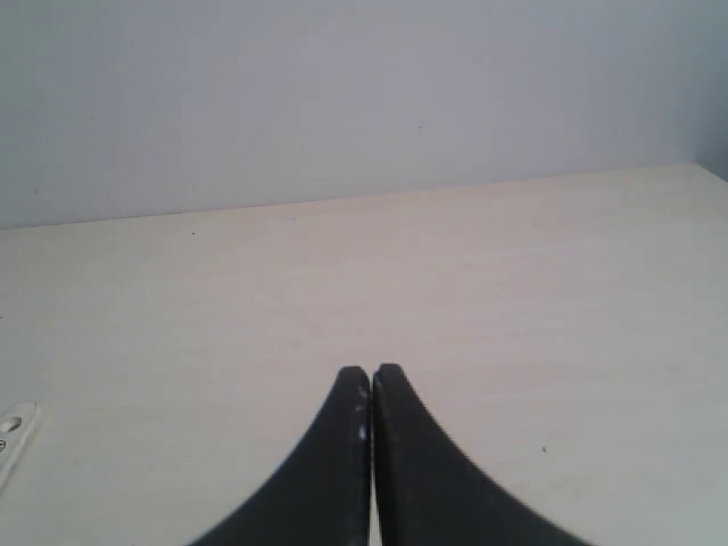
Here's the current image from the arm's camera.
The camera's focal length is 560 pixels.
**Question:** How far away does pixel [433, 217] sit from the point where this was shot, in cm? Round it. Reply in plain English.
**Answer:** The estimated depth of pixel [433, 217] from the camera is 62 cm.

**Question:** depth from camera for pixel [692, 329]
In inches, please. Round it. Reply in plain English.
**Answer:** The distance between the lens and pixel [692, 329] is 17 in.

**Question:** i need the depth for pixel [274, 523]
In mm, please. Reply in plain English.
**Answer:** Measured from the camera, pixel [274, 523] is 66 mm away.

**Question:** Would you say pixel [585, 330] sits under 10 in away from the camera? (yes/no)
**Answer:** no

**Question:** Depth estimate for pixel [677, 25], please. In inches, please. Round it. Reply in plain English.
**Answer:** Pixel [677, 25] has a depth from the camera of 24 in.

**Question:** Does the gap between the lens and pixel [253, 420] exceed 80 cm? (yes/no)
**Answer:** no

